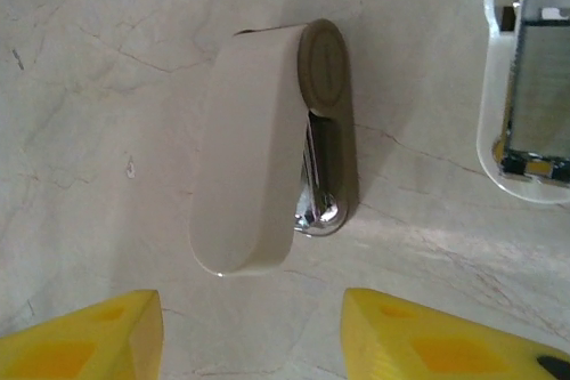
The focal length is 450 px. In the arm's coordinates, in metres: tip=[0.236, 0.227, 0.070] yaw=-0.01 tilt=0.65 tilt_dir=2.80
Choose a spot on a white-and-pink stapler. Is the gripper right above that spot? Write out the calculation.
White-and-pink stapler: pixel (550, 40)
Where the gripper would land: (358, 218)
Offset right in the picture ≈ 0.043 m
Offset up in the picture ≈ 0.054 m
Picture right, in the arm's axes = (cos(yaw), sin(yaw)) = (cos(-0.01), sin(-0.01)) = (1.000, -0.010)
Picture up, in the arm's axes = (-sin(yaw), cos(yaw)) = (0.010, 1.000)
Move = offset right × picture right + offset up × picture up = 0.043 × (1.000, -0.010) + 0.054 × (0.010, 1.000) = (0.044, 0.054) m
New position = tip + move = (0.236, 0.227) + (0.044, 0.054) = (0.280, 0.281) m
Distance to move = √(0.044² + 0.054²) = 0.070 m
Lined up (within 0.02 m)? 0.070 ≥ 0.02, so no
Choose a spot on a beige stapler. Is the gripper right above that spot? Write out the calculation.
Beige stapler: pixel (265, 168)
Where the gripper would land: (358, 218)
Offset right in the picture ≈ -0.010 m
Offset up in the picture ≈ 0.024 m
Picture right, in the arm's axes = (cos(yaw), sin(yaw)) = (cos(-0.01), sin(-0.01)) = (1.000, -0.010)
Picture up, in the arm's axes = (-sin(yaw), cos(yaw)) = (0.010, 1.000)
Move = offset right × picture right + offset up × picture up = -0.010 × (1.000, -0.010) + 0.024 × (0.010, 1.000) = (-0.010, 0.024) m
New position = tip + move = (0.236, 0.227) + (-0.010, 0.024) = (0.226, 0.251) m
Distance to move = √((-0.010)² + 0.024²) = 0.026 m
Lined up (within 0.02 m)? 0.026 ≥ 0.02, so no
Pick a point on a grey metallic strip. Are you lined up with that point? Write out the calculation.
Grey metallic strip: pixel (552, 91)
Where the gripper would land: (358, 218)
Offset right in the picture ≈ 0.045 m
Offset up in the picture ≈ 0.044 m
Picture right, in the arm's axes = (cos(yaw), sin(yaw)) = (cos(-0.01), sin(-0.01)) = (1.000, -0.010)
Picture up, in the arm's axes = (-sin(yaw), cos(yaw)) = (0.010, 1.000)
Move = offset right × picture right + offset up × picture up = 0.045 × (1.000, -0.010) + 0.044 × (0.010, 1.000) = (0.045, 0.044) m
New position = tip + move = (0.236, 0.227) + (0.045, 0.044) = (0.281, 0.271) m
Distance to move = √(0.045² + 0.044²) = 0.063 m
Lined up (within 0.02 m)? 0.063 ≥ 0.02, so no
